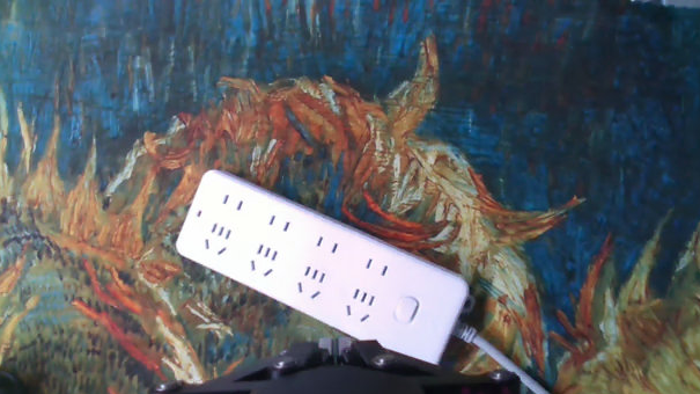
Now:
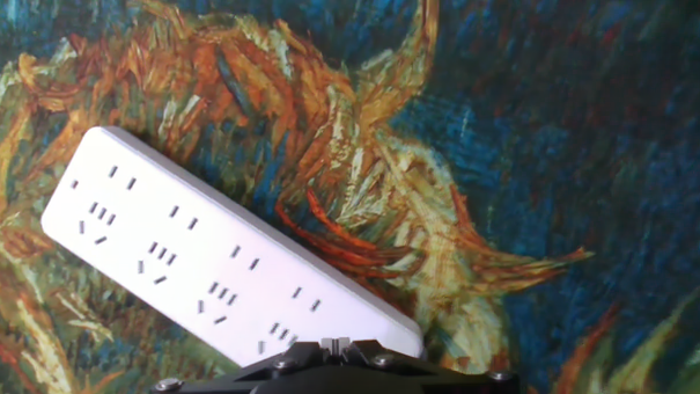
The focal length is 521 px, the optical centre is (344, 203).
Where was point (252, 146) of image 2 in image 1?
[319, 167]
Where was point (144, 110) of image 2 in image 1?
[238, 156]
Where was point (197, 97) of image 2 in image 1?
[274, 140]
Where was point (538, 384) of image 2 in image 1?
[565, 308]
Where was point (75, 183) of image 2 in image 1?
[199, 212]
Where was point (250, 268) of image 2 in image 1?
[332, 251]
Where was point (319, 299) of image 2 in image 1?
[386, 265]
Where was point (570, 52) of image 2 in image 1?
[535, 59]
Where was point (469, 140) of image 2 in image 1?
[476, 133]
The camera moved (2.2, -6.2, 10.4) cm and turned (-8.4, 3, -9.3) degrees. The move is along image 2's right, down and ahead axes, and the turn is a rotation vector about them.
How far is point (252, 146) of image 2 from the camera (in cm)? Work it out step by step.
Match in image 1: (319, 167)
Lens distortion: small
With the camera's turn undone = (319, 167) rotated by (8.4, -3, 9.3) degrees = (303, 83)
Disparity in y = 83 − 146 = -63 px
Pixels from centre = 83 − 203 = -120 px
Depth = (focal length × move down − pixels from centre × move ahead) / disparity = (521 × (-6.2) − (-120) × 10.4) / (-63) = (-3230.2 − (-1248)) / (-63) = -1982.2 / (-63) = 31.5 cm
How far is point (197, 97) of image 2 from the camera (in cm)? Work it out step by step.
Match in image 1: (274, 140)
Lens distortion: small
With the camera's turn undone = (274, 140) rotated by (8.4, -3, 9.3) degrees = (261, 47)
Disparity in x = 261 − 197 = 64 px
Pixels from centre = 261 − 344 = -83 px
Depth = (focal length × move right − pixels from centre × move ahead) / disparity = (521 × 2.2 − (-83) × 10.4) / 64 = (1146.2 − (-863.2)) / 64 = 2009.4 / 64 = 31.4 cm
